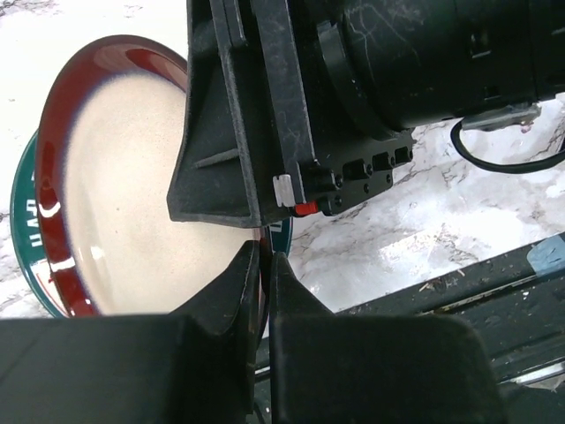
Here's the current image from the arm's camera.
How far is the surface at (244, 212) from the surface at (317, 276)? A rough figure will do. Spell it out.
six inches
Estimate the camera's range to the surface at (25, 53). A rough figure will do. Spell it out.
ten inches
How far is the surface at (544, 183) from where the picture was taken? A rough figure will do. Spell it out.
ten inches
